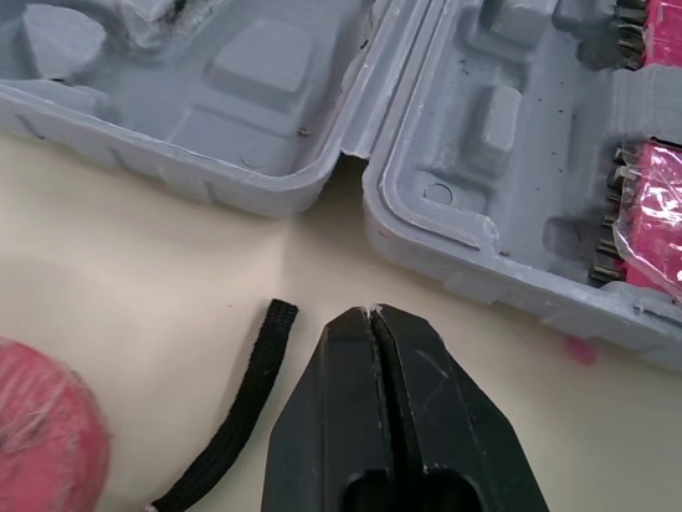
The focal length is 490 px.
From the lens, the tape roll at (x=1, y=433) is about 8.7 centimeters away.
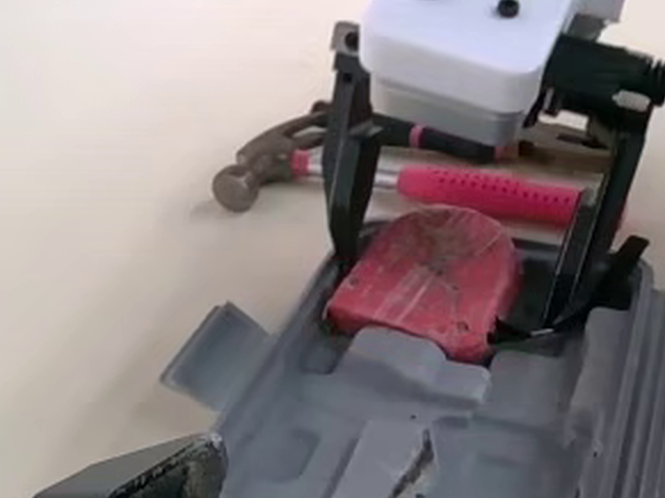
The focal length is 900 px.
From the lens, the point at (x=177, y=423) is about 29.5 centimeters away.
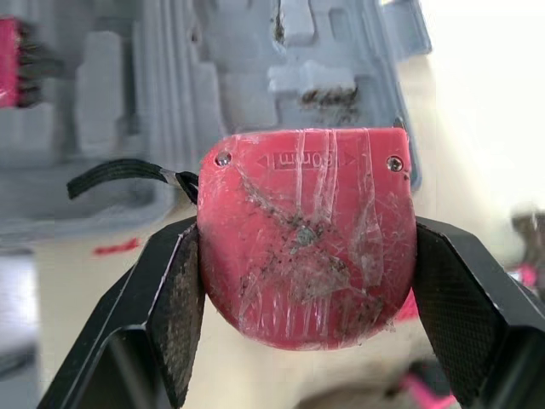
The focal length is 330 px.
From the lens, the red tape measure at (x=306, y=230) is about 8.4 centimeters away.
